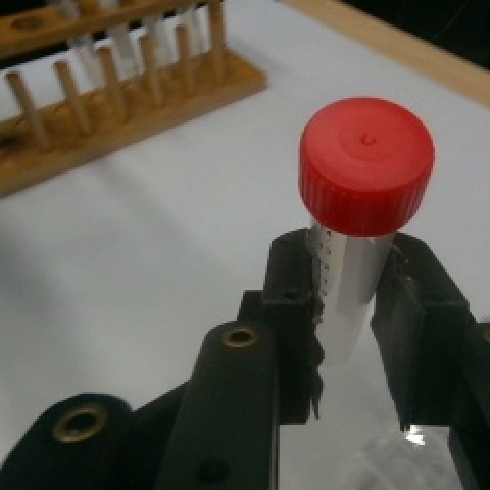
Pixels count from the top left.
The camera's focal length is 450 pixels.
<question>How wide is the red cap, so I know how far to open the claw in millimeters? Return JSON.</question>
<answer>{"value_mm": 16}</answer>
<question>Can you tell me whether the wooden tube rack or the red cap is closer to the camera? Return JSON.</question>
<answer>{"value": "red cap"}</answer>
